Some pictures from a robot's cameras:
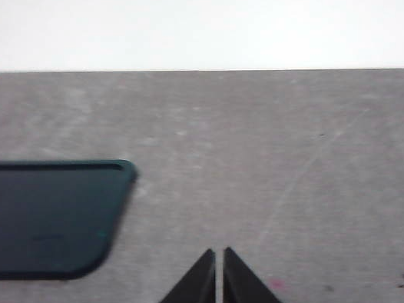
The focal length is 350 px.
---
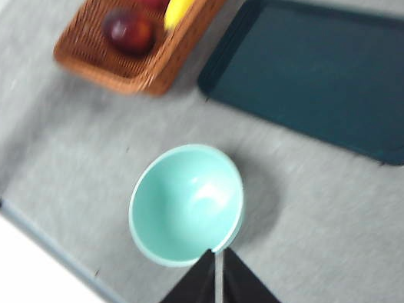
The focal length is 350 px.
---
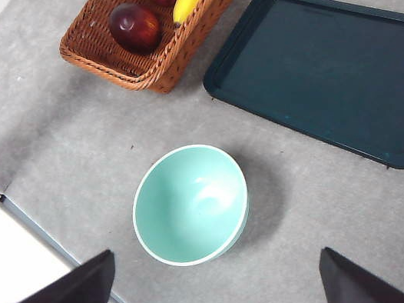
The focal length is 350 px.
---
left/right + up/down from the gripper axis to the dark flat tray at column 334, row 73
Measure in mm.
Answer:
right by 128 and up by 39
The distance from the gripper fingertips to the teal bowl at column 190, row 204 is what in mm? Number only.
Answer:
267
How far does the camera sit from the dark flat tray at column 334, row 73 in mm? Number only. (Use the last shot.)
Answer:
380
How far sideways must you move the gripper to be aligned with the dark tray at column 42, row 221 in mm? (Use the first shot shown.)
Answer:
left by 158
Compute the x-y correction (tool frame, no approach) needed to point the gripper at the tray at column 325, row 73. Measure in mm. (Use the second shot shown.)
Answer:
right by 120 and up by 39
